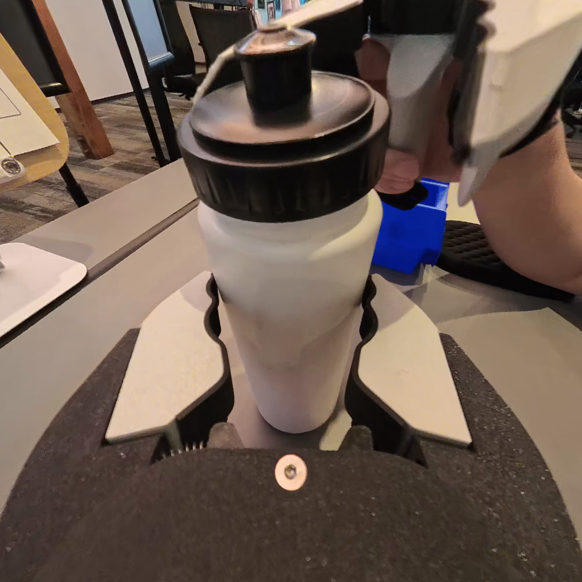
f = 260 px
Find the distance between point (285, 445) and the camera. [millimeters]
Approx. 205mm.
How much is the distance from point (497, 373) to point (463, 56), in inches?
Approx. 10.6in.
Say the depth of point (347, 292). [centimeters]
Approx. 10.2cm.
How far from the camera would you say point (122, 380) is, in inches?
Approx. 2.8in.
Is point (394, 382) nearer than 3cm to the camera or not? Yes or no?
No.
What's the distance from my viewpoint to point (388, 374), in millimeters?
Approx. 74mm.
